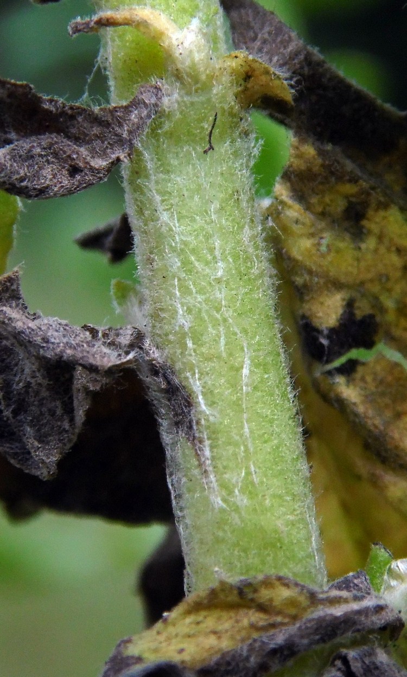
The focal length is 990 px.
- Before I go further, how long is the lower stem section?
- 5 centimetres or so.
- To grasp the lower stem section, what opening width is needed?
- About 1 centimetre.
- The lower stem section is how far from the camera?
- Around 9 centimetres.
